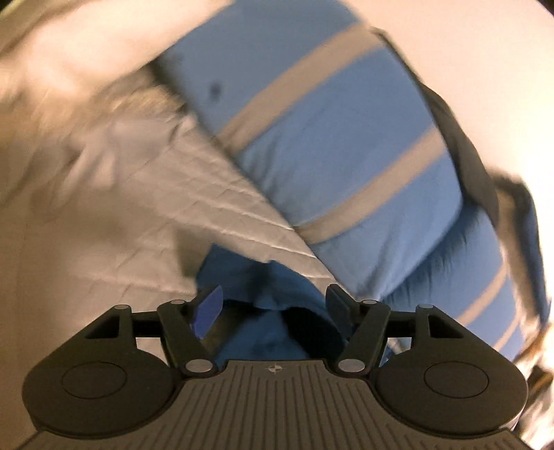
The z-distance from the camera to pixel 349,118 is 34 centimetres.
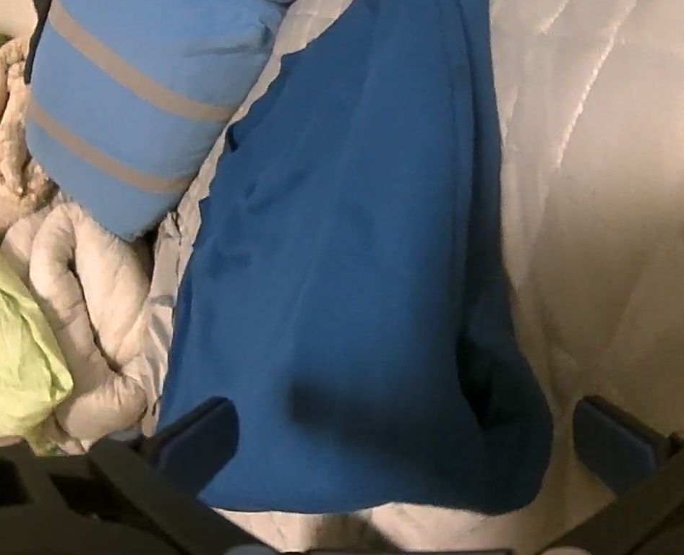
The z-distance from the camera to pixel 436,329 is 16 centimetres.
